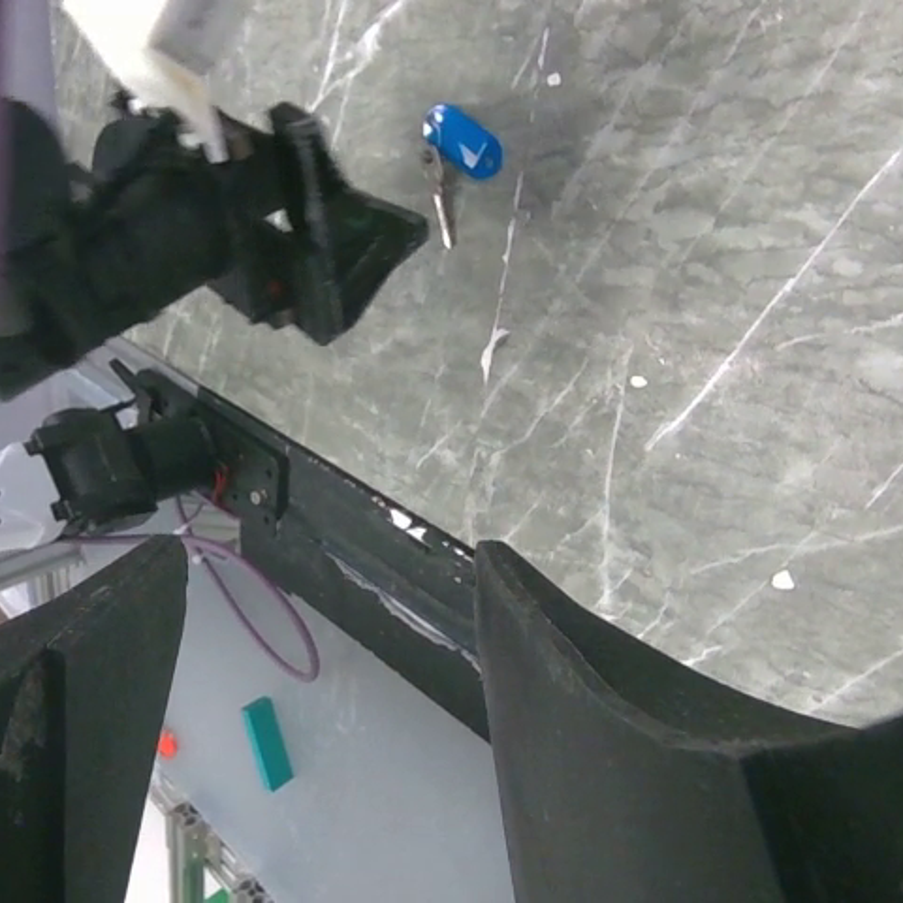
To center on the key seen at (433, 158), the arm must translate right.
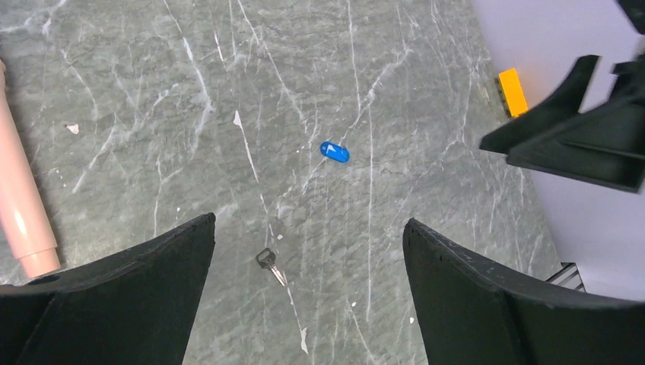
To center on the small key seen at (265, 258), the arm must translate left.
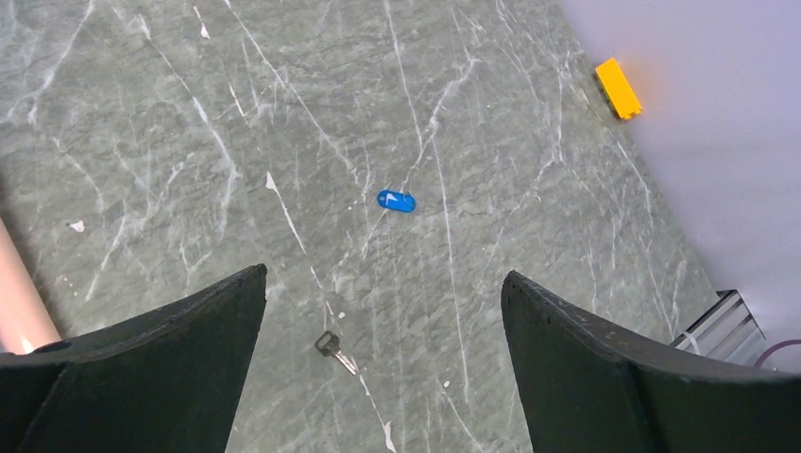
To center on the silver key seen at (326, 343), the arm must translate left.
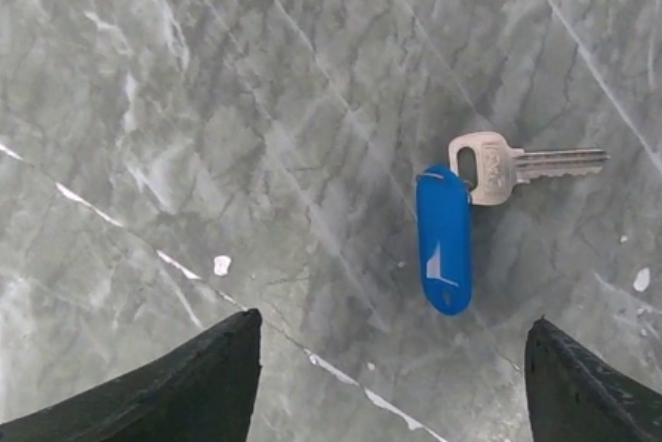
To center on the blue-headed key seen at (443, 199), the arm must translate right.
